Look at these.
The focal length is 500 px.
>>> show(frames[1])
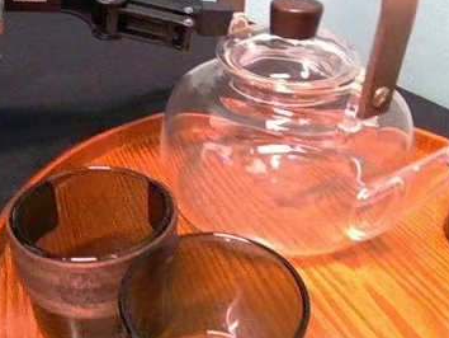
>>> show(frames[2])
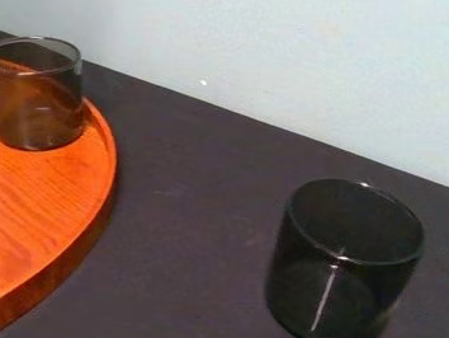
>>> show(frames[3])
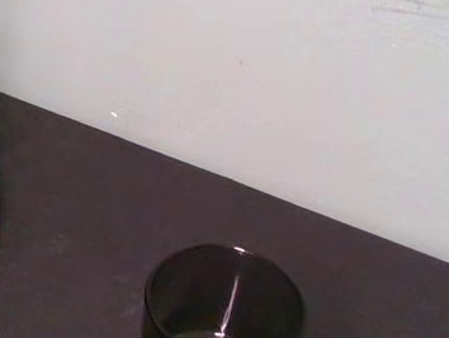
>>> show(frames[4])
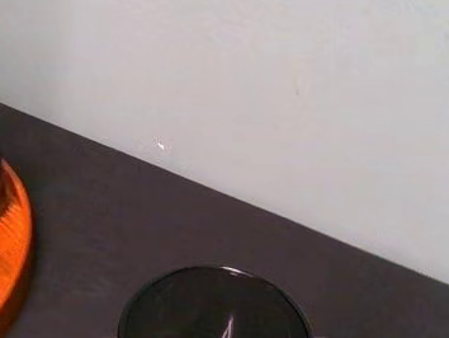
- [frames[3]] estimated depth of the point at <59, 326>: 24.2 centimetres.
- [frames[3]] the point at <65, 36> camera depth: 41.0 centimetres.
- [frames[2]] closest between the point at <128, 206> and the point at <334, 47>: The point at <128, 206>.
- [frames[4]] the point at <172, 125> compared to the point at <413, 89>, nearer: The point at <413, 89>.
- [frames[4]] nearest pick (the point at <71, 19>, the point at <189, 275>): The point at <189, 275>.
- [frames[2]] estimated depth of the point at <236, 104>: 45.9 centimetres.
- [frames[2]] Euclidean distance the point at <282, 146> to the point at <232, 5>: 12.4 centimetres.
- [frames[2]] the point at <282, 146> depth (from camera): 40.8 centimetres.
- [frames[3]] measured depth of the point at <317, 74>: 33.8 centimetres.
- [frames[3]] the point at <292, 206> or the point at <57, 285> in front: The point at <57, 285>.
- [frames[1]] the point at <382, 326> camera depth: 23.6 centimetres.
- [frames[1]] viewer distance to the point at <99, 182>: 23.9 centimetres.
